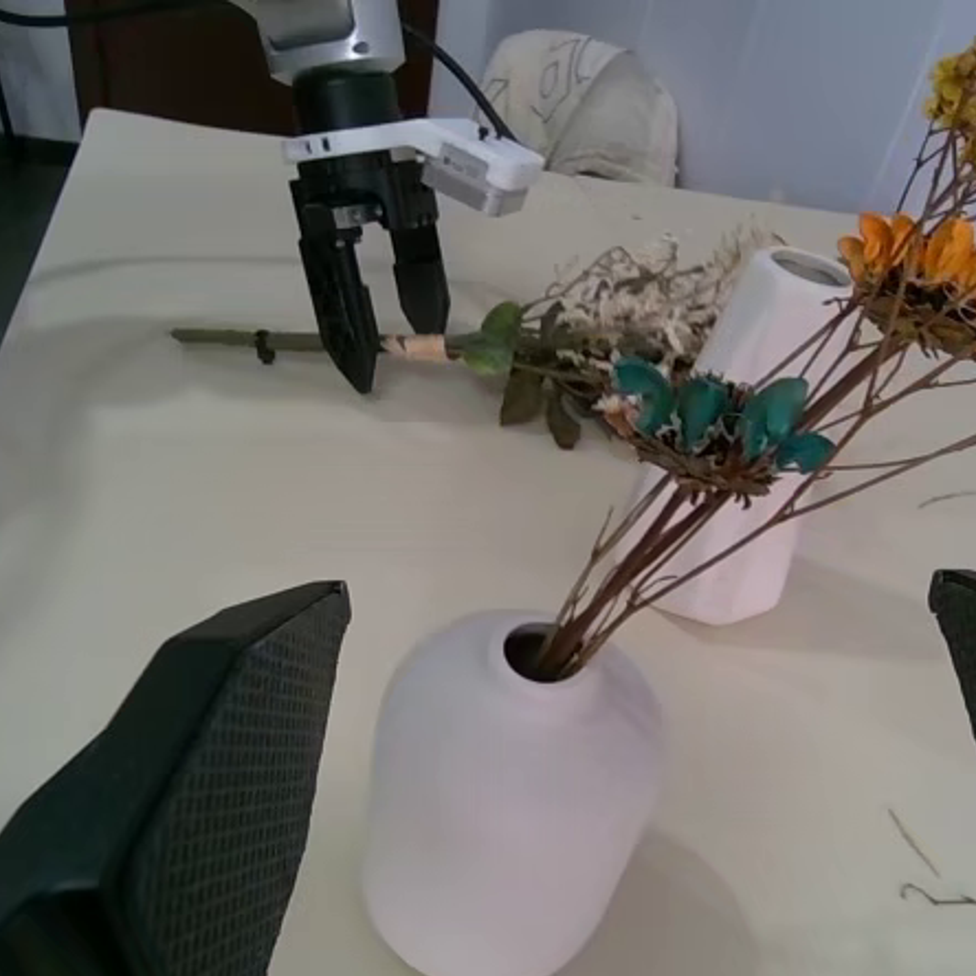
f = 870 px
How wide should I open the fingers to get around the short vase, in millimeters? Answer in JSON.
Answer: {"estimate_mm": 71}
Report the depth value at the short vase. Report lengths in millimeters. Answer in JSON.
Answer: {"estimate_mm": 197}
